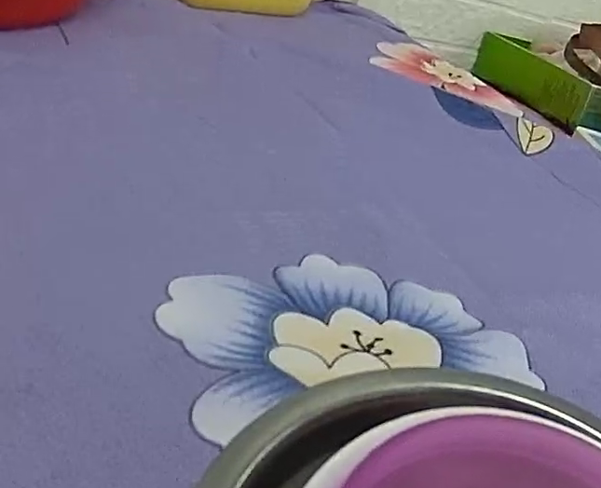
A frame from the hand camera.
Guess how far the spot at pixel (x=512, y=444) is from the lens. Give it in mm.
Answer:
around 156 millimetres
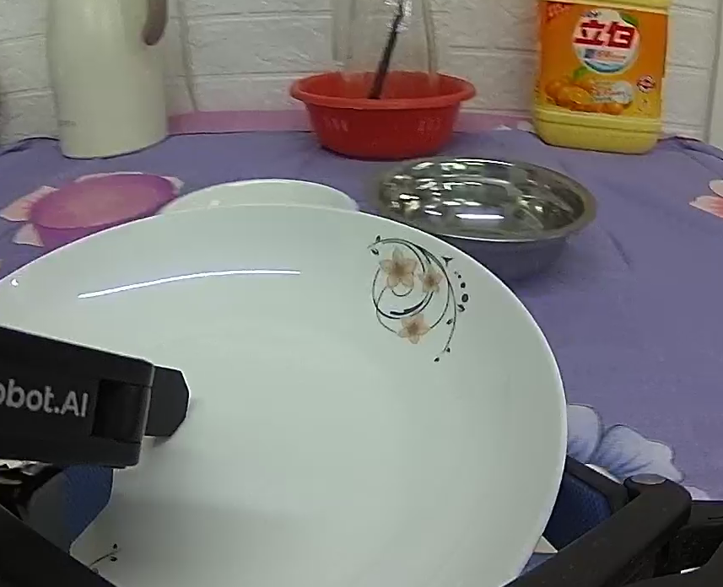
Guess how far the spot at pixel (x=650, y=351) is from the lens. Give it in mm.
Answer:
around 309 millimetres
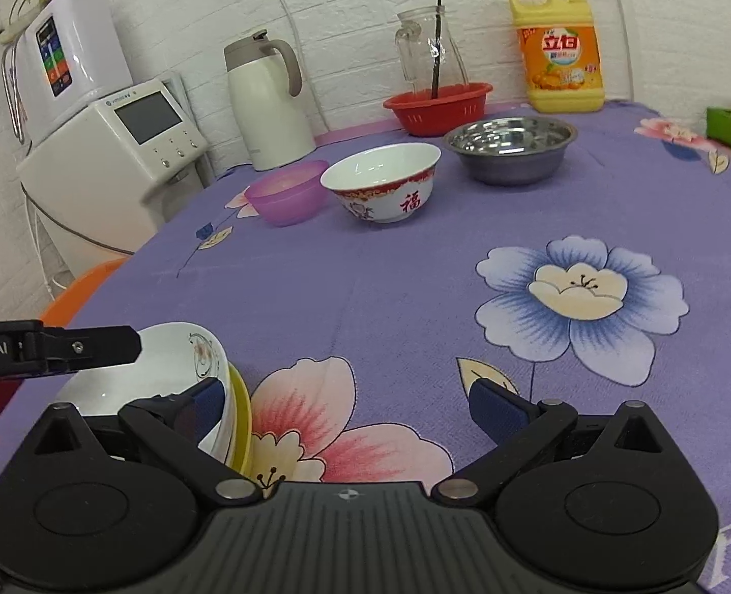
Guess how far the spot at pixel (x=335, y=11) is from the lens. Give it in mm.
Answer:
around 573 millimetres
